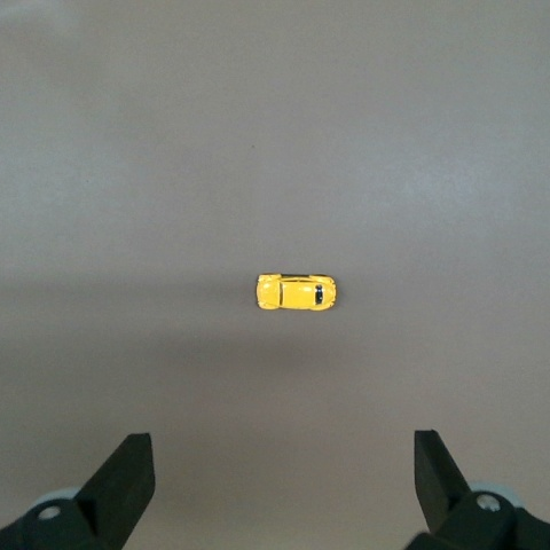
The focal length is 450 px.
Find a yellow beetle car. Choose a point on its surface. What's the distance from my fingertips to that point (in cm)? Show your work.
Where the fingertips would meet: at (285, 438), depth ≈ 16.4 cm
Yellow beetle car: at (280, 291), depth ≈ 57.1 cm
Ahead = object depth − fingertip depth = 57.1 − 16.4 = 40.7 cm
Right of the fingertips ≈ -3.3 cm
Down from the fingertips ≈ -4.1 cm
Straight-line distance = √(ahead² + right² + down²) = √(40.7² + (-3.3)² + (-4.1)²) = 41.0 cm
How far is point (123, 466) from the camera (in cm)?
13.3
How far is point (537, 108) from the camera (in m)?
0.552
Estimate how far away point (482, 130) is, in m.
0.562
